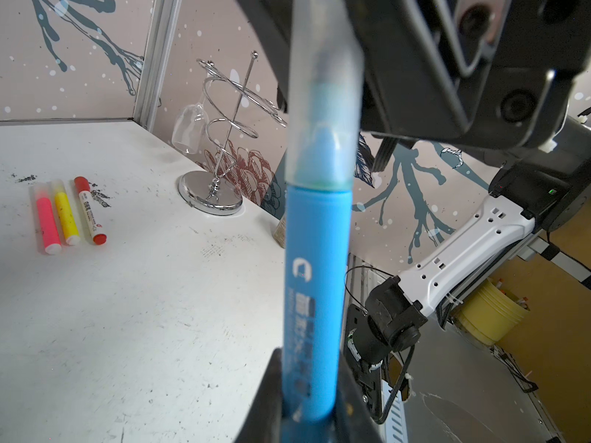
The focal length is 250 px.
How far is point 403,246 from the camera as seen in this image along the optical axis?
0.69 metres

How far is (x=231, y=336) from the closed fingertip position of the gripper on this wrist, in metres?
0.31

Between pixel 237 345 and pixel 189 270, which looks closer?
pixel 237 345

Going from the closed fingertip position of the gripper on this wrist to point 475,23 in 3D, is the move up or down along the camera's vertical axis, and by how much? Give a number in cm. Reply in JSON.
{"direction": "up", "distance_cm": 9.3}

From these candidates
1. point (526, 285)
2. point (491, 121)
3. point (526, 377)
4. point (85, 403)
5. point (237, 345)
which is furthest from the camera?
point (526, 377)

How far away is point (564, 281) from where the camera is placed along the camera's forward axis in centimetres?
59.6

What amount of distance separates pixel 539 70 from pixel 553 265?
0.80 m

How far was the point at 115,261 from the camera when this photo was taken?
1.212 feet

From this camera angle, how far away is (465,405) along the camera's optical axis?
19.14 inches

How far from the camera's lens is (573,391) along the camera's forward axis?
613 millimetres

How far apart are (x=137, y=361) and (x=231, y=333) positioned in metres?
0.12

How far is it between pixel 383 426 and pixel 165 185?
58.2 centimetres

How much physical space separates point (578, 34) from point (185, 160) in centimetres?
73.5

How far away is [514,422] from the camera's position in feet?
1.71

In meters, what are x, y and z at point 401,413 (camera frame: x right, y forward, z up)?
(0.173, 0.404, -0.293)

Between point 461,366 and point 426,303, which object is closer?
point 426,303

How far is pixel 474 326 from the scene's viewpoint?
0.66 metres

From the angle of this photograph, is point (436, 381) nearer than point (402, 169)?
Yes

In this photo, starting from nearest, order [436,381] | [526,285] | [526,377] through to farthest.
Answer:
[436,381], [526,285], [526,377]

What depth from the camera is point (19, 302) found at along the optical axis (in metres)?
0.28

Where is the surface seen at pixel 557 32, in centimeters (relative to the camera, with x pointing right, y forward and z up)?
(6.6, 5.9, 4.5)

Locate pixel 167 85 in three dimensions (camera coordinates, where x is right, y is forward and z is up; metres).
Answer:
(-0.365, 0.720, 0.365)

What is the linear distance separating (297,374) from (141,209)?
50.2 centimetres

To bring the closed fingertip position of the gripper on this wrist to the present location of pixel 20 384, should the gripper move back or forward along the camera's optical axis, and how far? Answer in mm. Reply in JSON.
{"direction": "forward", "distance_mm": 141}

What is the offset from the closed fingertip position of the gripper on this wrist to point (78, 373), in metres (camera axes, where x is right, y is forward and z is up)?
(-0.222, 0.166, -0.094)

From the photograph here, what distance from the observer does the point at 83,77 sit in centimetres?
58.0

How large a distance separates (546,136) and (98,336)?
1.304ft
